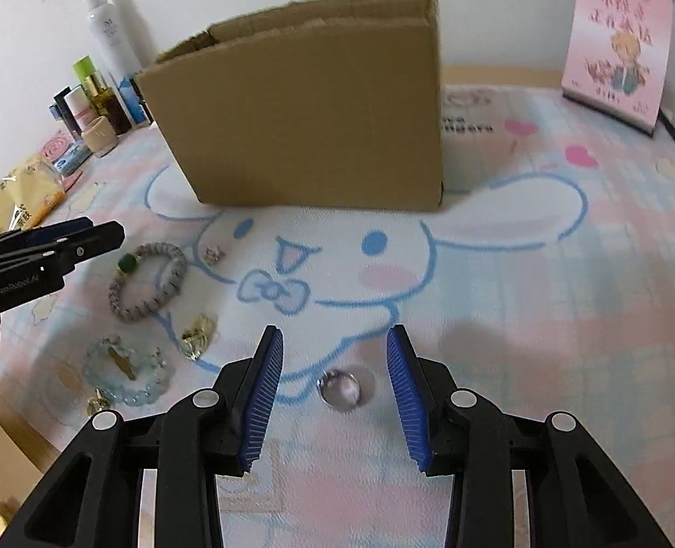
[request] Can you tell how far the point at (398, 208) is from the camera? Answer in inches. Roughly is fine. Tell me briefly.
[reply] From the viewpoint of this photo, the point at (398, 208) is 8 inches away.
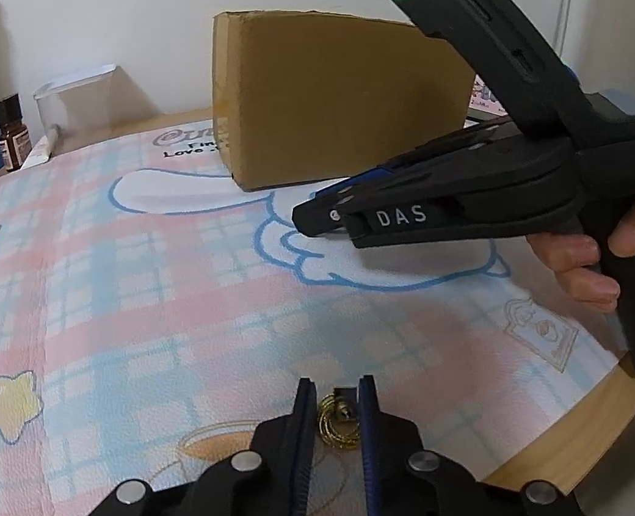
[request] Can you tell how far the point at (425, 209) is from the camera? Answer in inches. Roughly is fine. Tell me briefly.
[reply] From the viewpoint of this photo, the point at (425, 209) is 5 inches away.
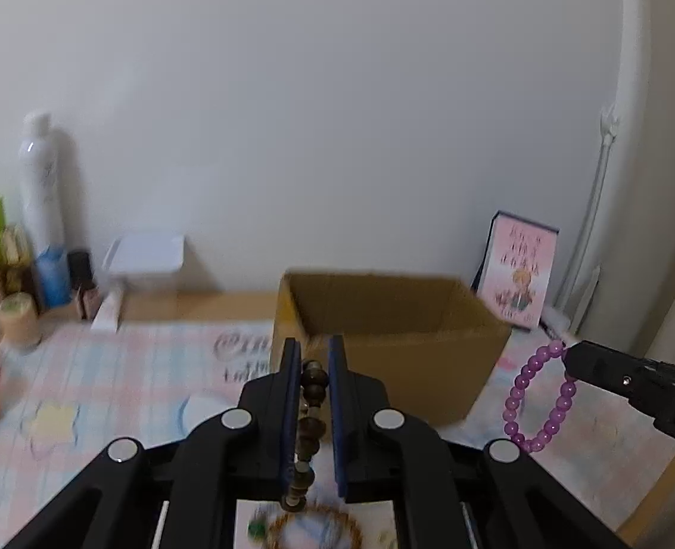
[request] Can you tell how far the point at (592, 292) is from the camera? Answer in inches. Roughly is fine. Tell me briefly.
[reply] From the viewpoint of this photo, the point at (592, 292) is 24 inches away.
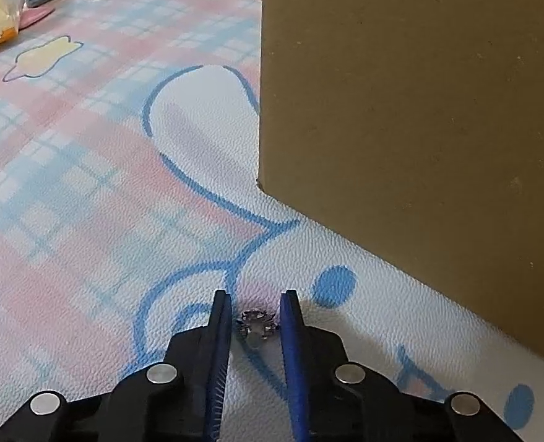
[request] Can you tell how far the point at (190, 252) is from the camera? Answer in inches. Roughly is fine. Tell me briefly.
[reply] From the viewpoint of this photo, the point at (190, 252) is 6 inches away.
